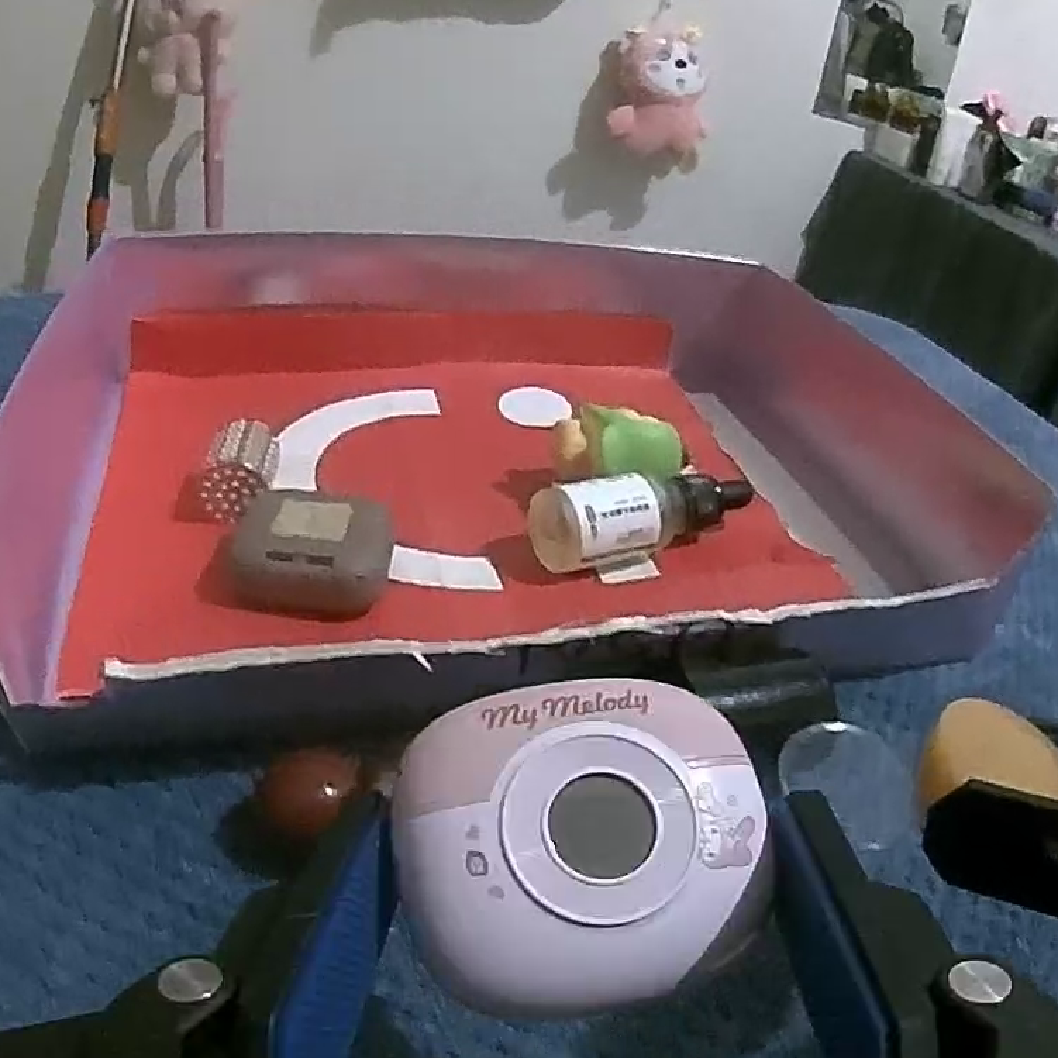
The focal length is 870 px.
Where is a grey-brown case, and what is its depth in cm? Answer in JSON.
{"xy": [307, 554], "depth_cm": 24.0}
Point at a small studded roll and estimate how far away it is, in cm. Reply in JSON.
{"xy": [227, 474], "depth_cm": 27.1}
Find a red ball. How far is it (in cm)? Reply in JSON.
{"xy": [307, 798], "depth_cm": 17.8}
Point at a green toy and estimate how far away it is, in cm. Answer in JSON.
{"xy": [620, 436], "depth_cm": 30.4}
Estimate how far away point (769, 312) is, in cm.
40.7
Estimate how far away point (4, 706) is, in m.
0.168
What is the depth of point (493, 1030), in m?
0.164
